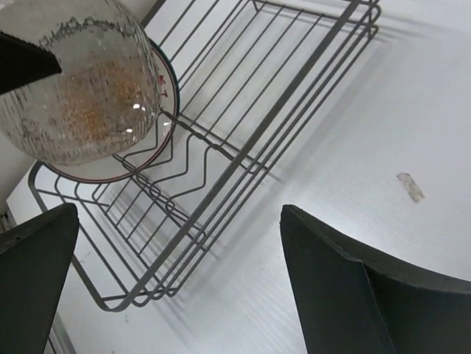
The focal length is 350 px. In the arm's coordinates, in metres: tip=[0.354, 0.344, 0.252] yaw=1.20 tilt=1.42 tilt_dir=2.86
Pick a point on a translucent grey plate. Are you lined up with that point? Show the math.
Translucent grey plate: pixel (75, 70)
Where the gripper would land, going straight down: (321, 297)
Gap right in the image ≈ -0.123 m
Gap up in the image ≈ 0.165 m
Image right, in the arm's axes = (cos(yaw), sin(yaw)) = (cos(1.20), sin(1.20)) = (0.362, 0.932)
Image up, in the arm's axes = (-sin(yaw), cos(yaw)) = (-0.932, 0.362)
Move = gap right × image right + gap up × image up = -0.123 × (0.362, 0.932) + 0.165 × (-0.932, 0.362) = (-0.198, -0.055) m
Target = tip + move = (0.354, 0.344) + (-0.198, -0.055) = (0.156, 0.289) m
Distance to move = √((-0.198)² + (-0.055)²) = 0.205 m
Lined up (within 0.02 m)? 0.205 ≥ 0.02, so no
